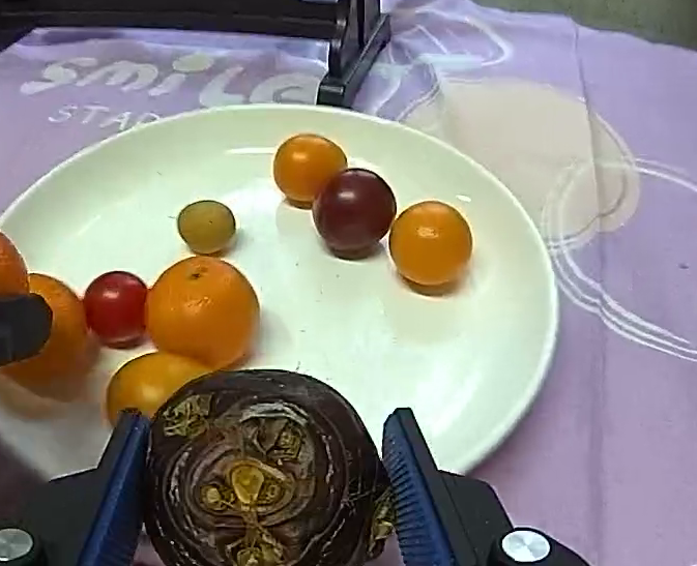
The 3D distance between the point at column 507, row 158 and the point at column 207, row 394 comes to 11.6 in.
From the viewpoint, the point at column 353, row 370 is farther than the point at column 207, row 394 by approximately 5.9 in.
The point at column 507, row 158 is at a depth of 14.2 in.
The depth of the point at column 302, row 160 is 12.6 in.
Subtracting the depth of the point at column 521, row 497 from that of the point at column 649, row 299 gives 2.5 in.
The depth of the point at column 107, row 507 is 3.3 in.
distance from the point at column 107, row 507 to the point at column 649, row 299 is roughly 10.7 in
